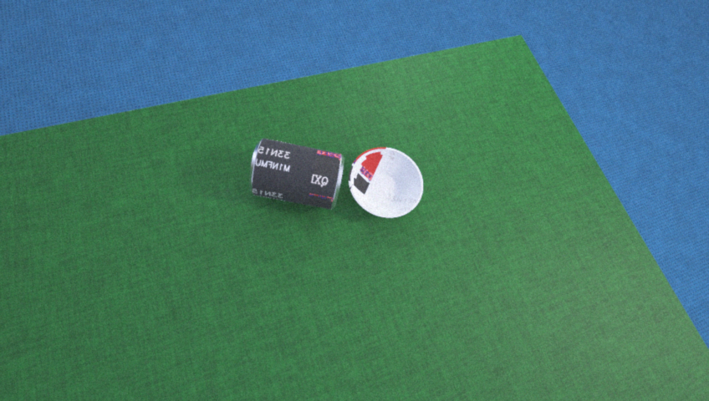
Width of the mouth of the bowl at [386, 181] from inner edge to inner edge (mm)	99 millimeters
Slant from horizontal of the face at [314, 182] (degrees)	33 degrees
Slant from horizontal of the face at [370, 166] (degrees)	40 degrees
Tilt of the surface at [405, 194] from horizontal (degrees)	40 degrees
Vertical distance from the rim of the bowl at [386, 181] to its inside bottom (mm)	26 millimeters
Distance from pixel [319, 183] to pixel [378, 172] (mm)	118 millimeters
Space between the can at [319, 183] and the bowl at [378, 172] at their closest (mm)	11 millimeters
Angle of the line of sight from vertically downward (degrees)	22 degrees
